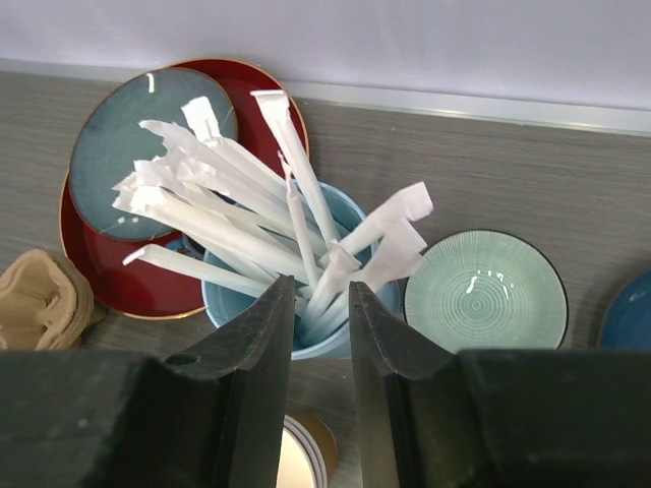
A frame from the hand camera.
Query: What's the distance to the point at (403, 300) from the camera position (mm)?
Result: Maybe 298 millimetres.
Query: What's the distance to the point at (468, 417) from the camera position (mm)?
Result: Maybe 35 millimetres.
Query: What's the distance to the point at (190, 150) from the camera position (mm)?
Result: Maybe 188 millimetres.
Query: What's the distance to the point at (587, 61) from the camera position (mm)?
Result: Maybe 332 millimetres.
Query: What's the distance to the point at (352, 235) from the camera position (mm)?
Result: Maybe 192 millimetres.
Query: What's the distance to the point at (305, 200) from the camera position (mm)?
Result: Maybe 219 millimetres.
